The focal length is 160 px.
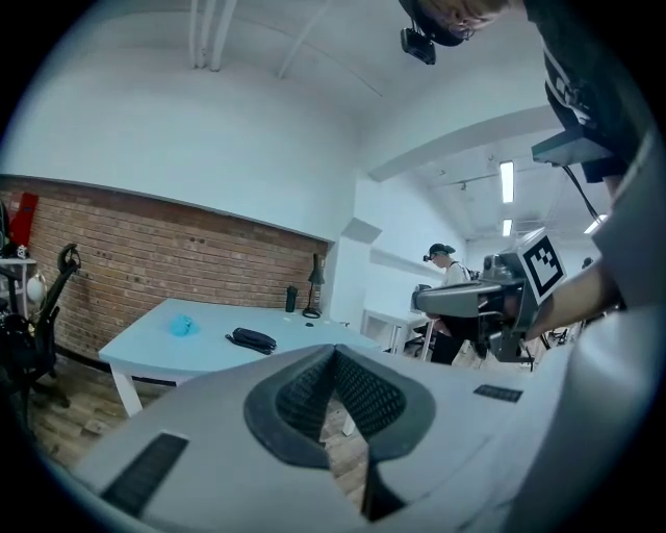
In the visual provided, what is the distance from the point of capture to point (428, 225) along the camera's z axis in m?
2.566

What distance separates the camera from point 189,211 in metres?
0.858

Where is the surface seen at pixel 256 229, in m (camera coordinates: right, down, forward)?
(-0.590, -0.276, 1.146)

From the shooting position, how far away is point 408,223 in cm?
216.6

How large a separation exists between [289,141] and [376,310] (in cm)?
207.9

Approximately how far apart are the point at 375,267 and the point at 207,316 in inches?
68.77

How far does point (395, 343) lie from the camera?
2.161 m

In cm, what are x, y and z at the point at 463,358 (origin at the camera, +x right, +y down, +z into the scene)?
(264.5, 189.3, 232.9)

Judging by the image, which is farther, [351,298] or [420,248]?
[420,248]

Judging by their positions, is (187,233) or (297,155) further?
(297,155)

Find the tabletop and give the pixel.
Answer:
(213,352)

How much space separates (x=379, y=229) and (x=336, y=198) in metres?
0.501

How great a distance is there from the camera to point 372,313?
68.80 inches

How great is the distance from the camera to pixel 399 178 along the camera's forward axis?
207.1 cm

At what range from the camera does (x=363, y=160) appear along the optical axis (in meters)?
1.429

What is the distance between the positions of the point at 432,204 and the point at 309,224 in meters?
2.788

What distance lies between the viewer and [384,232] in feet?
6.029

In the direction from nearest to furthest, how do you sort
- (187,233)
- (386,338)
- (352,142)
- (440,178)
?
(187,233)
(352,142)
(386,338)
(440,178)
